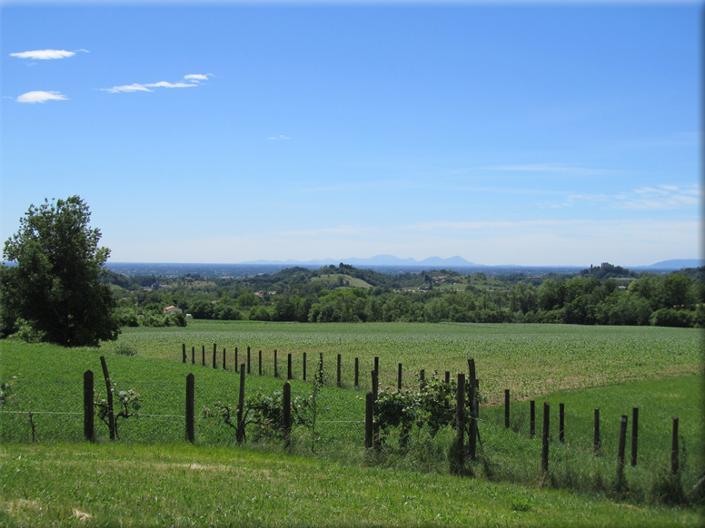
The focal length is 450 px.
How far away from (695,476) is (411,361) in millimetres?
26423

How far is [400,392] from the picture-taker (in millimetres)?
10218

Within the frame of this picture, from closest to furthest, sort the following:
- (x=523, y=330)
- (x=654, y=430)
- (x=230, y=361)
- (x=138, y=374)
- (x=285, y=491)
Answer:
(x=285, y=491) → (x=654, y=430) → (x=138, y=374) → (x=230, y=361) → (x=523, y=330)

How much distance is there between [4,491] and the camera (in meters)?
5.27

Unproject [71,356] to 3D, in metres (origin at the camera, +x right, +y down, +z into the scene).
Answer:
(-14.92, 4.96, 23.85)

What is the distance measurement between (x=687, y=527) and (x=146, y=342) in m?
52.6

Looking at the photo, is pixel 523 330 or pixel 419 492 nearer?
pixel 419 492

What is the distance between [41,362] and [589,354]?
36.2m

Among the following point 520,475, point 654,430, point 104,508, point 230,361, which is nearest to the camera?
point 104,508

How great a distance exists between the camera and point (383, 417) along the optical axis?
32.4 feet

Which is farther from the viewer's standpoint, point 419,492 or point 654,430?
point 654,430

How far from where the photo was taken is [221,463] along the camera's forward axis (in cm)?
772

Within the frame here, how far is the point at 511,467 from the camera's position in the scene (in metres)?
8.50

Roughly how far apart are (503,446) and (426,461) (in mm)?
3443

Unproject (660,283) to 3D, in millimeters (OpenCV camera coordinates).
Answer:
(51849, 3336, 76184)

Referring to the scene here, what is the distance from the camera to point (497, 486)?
7.62 metres

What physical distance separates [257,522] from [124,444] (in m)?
5.23

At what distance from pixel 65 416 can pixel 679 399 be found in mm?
21489

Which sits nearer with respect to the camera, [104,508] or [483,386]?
[104,508]

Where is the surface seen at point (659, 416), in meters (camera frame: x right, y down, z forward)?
(10.42, 5.21, 15.39)

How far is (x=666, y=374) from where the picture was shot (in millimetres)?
26203

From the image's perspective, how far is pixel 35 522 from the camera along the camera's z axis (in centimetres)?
466

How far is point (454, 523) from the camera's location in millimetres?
5581
